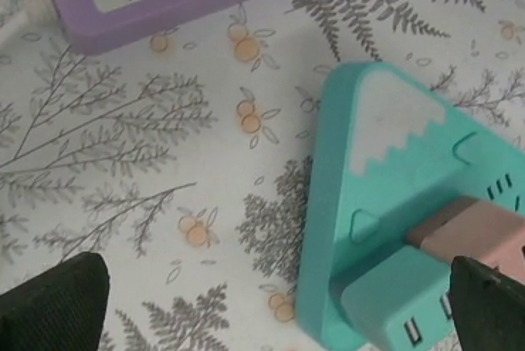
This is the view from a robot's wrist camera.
Suppose a robot drags the teal triangular socket a little to the left. Relative to the image, is that away from the centre or toward the centre?
Toward the centre.
If you widened the canvas to add room next to the pink plug at x=483, y=238 on the side away from the teal triangular socket, which edge would you extend, right or left?
Right.
To back away from the teal plug at x=405, y=309, should the gripper move toward the right or left side of the image?
Left.
Would the pink plug at x=483, y=238 have to move rightward in the picture to reach its centre?
No.
If this image were split down the middle into two tiles, which tile would lack the teal plug at x=405, y=309, right or left?
Left.
